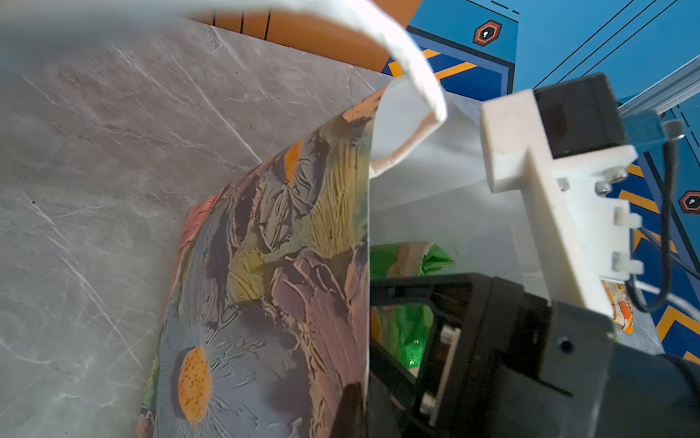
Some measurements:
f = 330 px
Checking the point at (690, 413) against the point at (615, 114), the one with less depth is the point at (690, 413).
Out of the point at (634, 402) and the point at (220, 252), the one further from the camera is the point at (220, 252).
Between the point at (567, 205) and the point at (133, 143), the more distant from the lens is the point at (133, 143).
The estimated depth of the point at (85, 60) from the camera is 38.4 centimeters.
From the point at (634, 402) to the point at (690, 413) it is 1.6 centimeters.
